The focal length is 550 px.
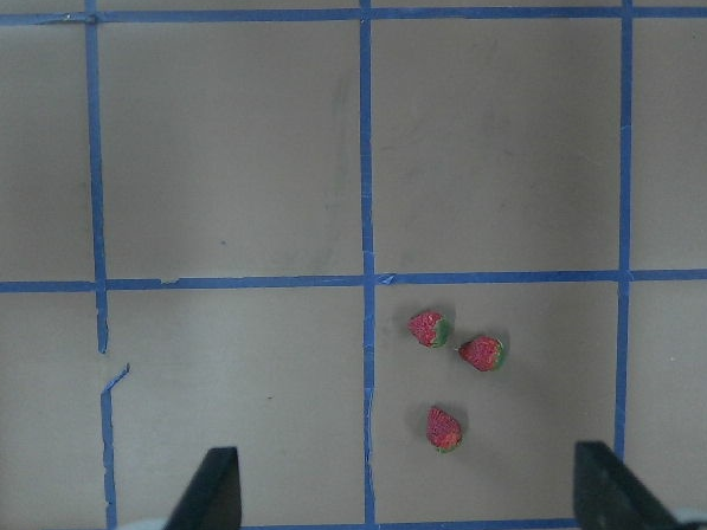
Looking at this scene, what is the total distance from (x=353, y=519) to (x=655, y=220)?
0.397 m

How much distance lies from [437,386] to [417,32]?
32.4 cm

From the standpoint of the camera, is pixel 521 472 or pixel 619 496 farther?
pixel 521 472

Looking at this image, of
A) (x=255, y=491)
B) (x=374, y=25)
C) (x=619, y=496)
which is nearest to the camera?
(x=619, y=496)

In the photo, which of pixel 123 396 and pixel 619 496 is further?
pixel 123 396

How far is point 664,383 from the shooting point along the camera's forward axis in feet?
1.684

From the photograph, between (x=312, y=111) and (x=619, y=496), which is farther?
(x=312, y=111)

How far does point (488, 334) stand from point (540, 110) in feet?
0.689

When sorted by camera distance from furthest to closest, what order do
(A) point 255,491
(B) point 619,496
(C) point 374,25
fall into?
(A) point 255,491 > (C) point 374,25 > (B) point 619,496

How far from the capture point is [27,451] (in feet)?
1.685

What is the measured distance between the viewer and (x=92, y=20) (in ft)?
1.597

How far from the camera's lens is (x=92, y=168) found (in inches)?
19.55

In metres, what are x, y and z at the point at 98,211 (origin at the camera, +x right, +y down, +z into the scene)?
(-0.230, -0.049, 0.499)

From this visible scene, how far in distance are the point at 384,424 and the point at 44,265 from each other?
0.344 metres

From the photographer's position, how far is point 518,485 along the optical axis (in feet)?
1.710

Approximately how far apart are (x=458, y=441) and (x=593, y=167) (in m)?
0.278

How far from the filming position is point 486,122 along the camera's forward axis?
0.495 meters

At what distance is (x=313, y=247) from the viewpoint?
1.651 ft

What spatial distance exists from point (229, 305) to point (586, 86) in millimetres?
381

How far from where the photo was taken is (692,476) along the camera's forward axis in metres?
0.519

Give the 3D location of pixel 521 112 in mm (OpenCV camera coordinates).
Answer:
(152, -138, 494)

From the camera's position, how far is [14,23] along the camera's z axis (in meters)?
0.487

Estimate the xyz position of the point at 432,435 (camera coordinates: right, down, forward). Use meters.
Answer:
(0.071, 0.153, 0.493)
